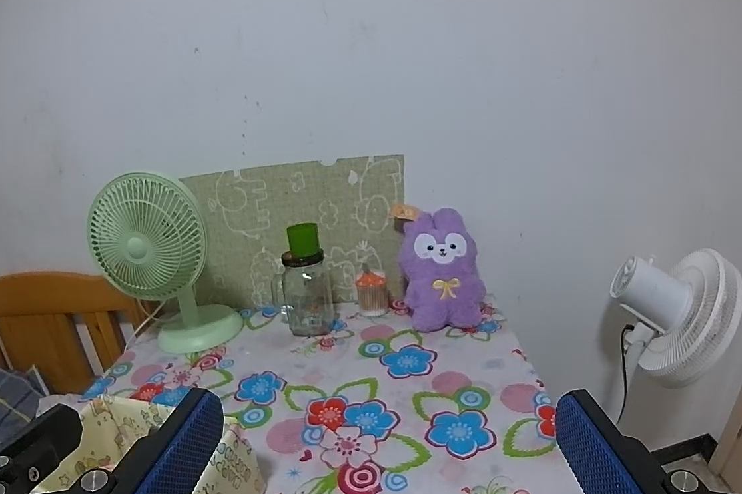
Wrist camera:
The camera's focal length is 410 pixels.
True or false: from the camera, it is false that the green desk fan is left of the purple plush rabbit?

false

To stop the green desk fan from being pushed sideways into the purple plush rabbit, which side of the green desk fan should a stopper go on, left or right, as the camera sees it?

right

